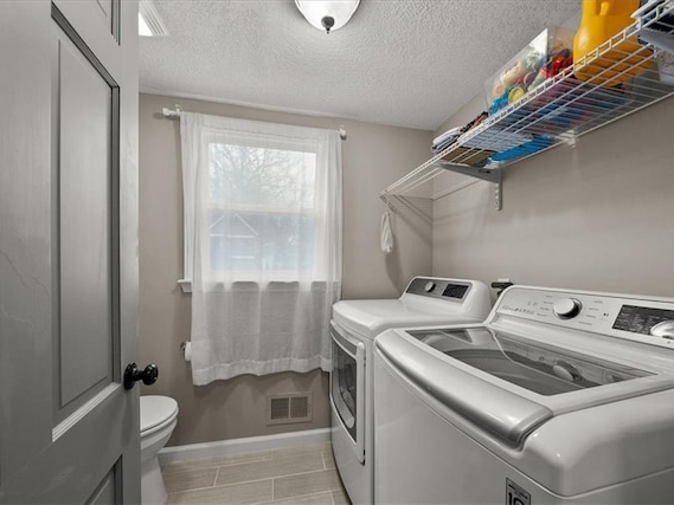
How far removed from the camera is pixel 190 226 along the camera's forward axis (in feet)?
6.07

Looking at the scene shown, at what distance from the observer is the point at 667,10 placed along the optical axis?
64 centimetres

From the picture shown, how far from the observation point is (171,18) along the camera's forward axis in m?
1.31

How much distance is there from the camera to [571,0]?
1188mm

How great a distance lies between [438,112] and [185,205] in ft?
6.04

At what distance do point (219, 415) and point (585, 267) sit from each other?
2202 millimetres

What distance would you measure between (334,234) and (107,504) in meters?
1.64

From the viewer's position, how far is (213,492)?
1641mm

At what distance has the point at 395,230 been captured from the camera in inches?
90.1

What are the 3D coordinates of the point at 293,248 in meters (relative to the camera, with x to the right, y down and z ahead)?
(-0.30, -0.02, 2.01)

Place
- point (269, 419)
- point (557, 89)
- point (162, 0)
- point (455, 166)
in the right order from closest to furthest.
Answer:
point (557, 89) → point (162, 0) → point (455, 166) → point (269, 419)

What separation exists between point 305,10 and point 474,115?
1.26 m

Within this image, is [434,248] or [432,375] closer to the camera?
[432,375]

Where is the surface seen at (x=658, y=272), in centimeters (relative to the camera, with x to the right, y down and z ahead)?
(110, 7, 102)

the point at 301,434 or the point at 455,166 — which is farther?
the point at 301,434

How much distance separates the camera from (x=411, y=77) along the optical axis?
1.71 m

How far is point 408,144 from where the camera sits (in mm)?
2345

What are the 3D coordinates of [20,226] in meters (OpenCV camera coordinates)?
(-0.44, -0.04, 0.41)

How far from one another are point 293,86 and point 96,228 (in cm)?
154

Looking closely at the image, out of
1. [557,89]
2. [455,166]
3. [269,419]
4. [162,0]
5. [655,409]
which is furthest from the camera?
[269,419]

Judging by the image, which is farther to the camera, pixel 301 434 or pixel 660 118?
pixel 301 434

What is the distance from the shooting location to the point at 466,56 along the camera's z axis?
1.53 meters

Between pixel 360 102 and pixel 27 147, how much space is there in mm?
1873
